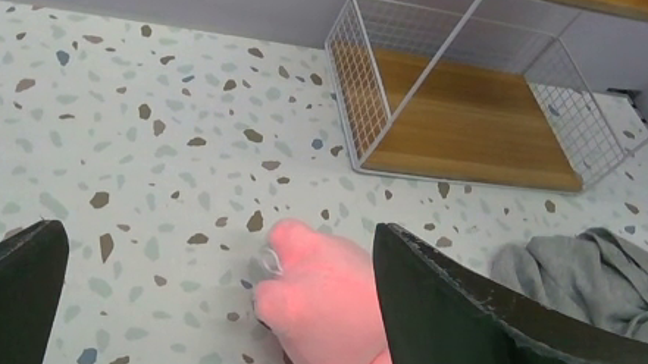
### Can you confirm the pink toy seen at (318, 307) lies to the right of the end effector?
yes

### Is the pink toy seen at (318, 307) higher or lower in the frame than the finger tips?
The pink toy seen at (318, 307) is lower in the frame.

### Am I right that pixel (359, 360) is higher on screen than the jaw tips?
No.

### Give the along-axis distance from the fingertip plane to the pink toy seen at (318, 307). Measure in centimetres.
10.2 centimetres ahead.

